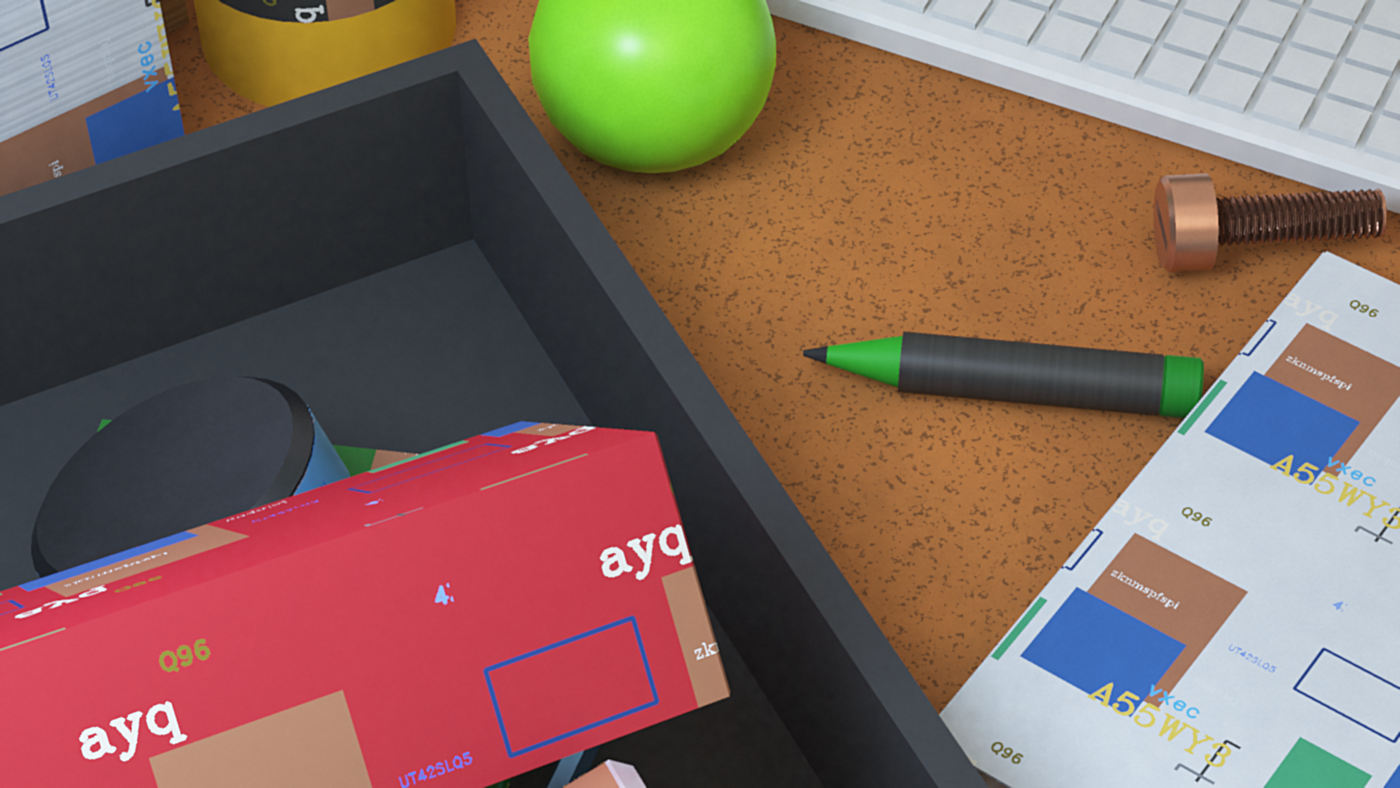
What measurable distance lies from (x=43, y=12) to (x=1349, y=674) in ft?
1.374

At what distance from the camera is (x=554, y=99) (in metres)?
0.952

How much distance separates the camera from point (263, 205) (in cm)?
90.8

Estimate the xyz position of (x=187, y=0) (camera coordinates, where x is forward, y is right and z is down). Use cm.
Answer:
(104.6, -17.9, -13.7)

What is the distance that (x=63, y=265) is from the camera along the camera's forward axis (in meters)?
0.888

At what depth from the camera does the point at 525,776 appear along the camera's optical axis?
821mm

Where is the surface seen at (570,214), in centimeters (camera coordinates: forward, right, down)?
(86.5, -3.7, -5.2)

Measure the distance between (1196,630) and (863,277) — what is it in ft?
0.589

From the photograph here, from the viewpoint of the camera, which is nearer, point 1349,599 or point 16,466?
point 1349,599

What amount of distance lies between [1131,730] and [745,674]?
0.110 m

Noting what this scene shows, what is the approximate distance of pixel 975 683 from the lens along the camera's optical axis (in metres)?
0.821

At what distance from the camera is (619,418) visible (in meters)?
0.877

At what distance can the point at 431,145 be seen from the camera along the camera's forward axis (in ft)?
3.031

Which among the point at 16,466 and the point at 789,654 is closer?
the point at 789,654

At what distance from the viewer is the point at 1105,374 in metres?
0.899

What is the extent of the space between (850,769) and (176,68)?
0.381 metres

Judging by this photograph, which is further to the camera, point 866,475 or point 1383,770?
point 866,475
